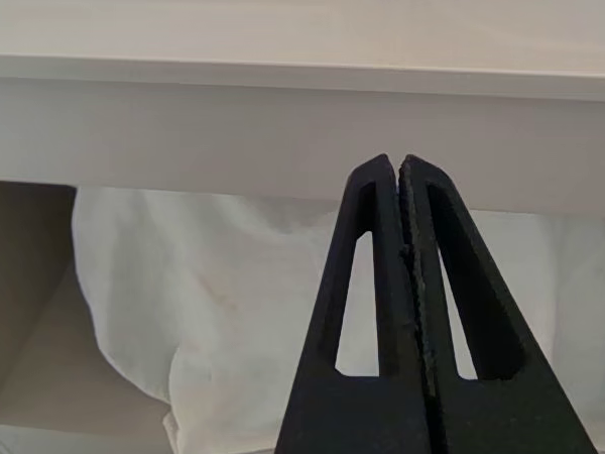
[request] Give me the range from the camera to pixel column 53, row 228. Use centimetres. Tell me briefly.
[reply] 86.1 centimeters, roughly.
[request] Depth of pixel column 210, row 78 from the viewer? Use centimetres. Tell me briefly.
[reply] Approximately 33.3 centimeters.
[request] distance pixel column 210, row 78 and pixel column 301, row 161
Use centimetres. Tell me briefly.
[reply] Roughly 7.1 centimeters in a straight line.
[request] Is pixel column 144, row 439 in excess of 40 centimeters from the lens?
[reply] yes
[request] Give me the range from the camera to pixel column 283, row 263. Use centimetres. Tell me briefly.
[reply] Looks like 59.1 centimeters.
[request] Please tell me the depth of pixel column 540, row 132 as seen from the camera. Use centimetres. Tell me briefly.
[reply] 32.8 centimeters.
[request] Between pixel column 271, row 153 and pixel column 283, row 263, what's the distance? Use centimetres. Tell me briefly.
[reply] Straight line: 23.2 centimeters.
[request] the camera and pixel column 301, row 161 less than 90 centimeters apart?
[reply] yes
